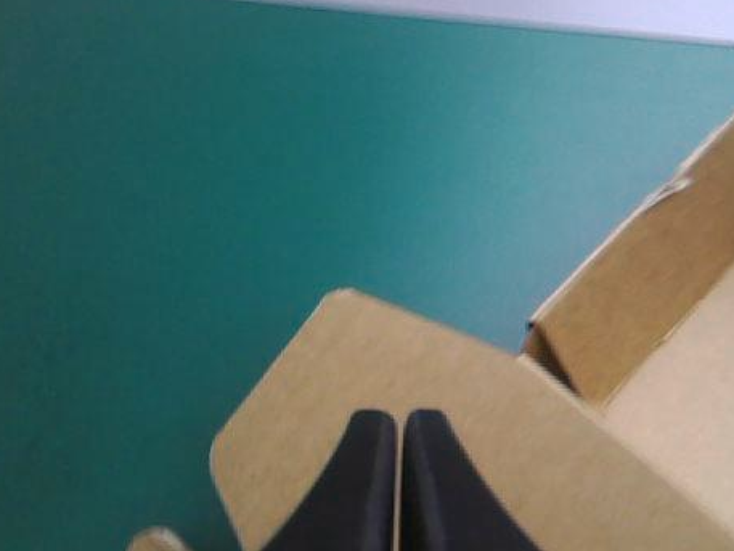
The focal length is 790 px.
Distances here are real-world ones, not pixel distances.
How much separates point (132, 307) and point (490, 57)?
0.996 feet

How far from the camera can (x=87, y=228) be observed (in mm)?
576

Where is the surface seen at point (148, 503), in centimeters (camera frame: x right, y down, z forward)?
(-12.7, 13.3, 47.4)

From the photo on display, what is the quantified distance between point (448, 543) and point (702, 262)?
0.39 m

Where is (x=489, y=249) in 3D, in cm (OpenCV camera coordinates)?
(7.7, -1.6, 49.5)

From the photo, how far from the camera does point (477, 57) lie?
0.56 metres

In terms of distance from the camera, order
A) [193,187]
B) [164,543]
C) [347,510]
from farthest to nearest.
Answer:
[193,187], [164,543], [347,510]

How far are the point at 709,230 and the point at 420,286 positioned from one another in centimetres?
17.0

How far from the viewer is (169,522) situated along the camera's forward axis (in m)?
0.47

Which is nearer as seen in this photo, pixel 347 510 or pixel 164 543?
pixel 347 510

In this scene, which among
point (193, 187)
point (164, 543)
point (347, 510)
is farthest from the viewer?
point (193, 187)

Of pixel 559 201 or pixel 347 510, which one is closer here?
pixel 347 510

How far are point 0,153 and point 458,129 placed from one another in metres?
0.36

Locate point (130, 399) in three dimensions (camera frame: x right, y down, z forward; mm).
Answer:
(-148, 77, 506)

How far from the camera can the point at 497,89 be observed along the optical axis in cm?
54.9

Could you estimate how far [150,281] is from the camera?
54.3cm

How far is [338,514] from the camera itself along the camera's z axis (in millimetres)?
88

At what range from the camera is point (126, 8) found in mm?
669

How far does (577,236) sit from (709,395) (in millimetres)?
120

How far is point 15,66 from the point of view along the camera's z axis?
0.67m

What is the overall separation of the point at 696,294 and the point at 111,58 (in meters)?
0.48

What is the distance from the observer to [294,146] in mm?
567

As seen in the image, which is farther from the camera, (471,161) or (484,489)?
(471,161)
